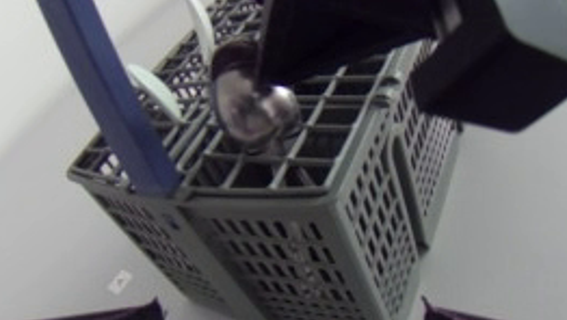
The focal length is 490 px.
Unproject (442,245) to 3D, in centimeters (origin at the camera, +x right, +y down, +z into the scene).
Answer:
(8.8, 4.7, 26.1)

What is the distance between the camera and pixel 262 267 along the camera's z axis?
0.647 feet

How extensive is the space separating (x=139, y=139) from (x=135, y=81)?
46mm

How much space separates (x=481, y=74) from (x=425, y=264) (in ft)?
0.70

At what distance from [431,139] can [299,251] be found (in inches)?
4.34

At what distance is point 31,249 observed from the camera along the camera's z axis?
0.41m

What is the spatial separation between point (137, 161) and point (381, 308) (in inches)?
4.51

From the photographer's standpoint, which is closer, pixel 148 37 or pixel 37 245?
pixel 37 245

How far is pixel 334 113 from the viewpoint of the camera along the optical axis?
0.18 meters

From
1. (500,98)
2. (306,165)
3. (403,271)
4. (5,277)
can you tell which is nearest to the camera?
(500,98)

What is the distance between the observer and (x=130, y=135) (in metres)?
0.16

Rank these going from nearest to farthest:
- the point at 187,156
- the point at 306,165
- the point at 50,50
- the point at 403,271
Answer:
the point at 306,165 → the point at 187,156 → the point at 403,271 → the point at 50,50

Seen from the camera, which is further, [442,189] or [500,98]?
[442,189]

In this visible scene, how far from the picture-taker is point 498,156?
0.29 metres

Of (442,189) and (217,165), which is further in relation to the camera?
(442,189)

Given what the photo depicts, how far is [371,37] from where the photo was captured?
0.13 meters

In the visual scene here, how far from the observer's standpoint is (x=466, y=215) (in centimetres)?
26.9

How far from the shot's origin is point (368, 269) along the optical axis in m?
0.18

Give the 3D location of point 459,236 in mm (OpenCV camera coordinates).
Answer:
(99, 43, 261)

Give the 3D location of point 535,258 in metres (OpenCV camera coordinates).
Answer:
(0.133, 0.051, 0.231)

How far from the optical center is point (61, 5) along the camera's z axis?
0.440 ft

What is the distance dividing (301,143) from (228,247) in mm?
54
